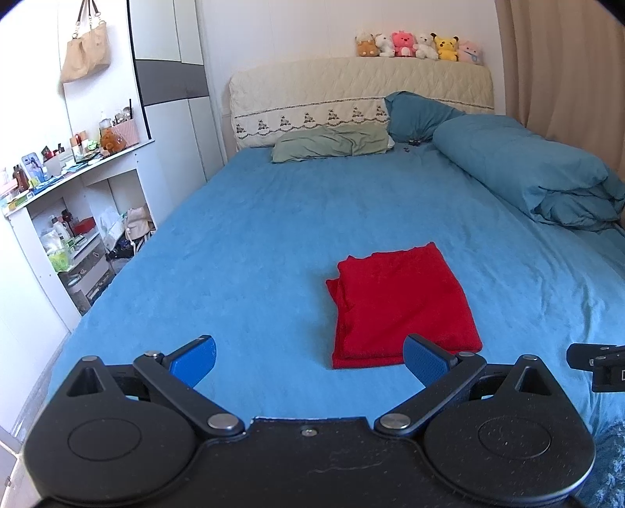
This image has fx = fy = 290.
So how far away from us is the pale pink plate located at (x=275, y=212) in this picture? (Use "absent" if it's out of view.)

absent

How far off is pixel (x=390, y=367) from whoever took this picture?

0.384 m from the camera.

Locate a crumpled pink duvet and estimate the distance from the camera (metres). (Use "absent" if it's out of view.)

absent

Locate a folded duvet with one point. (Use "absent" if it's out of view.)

(x=547, y=176)

